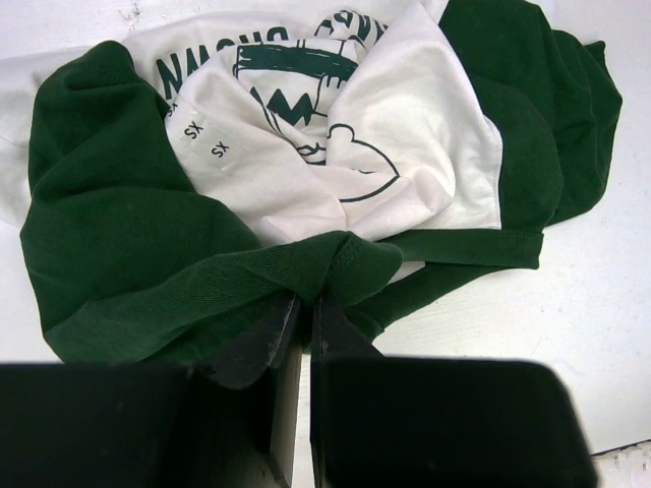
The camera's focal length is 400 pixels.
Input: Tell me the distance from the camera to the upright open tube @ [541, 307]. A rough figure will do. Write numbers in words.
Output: No upright open tube in this image
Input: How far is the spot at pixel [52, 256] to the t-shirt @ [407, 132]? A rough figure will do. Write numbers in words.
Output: Twenty-two centimetres
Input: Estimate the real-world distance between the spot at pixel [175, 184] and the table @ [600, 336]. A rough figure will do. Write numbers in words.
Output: Thirty-eight centimetres
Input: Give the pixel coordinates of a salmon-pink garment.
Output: Not found
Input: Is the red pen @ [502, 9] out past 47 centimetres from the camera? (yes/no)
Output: Not in view
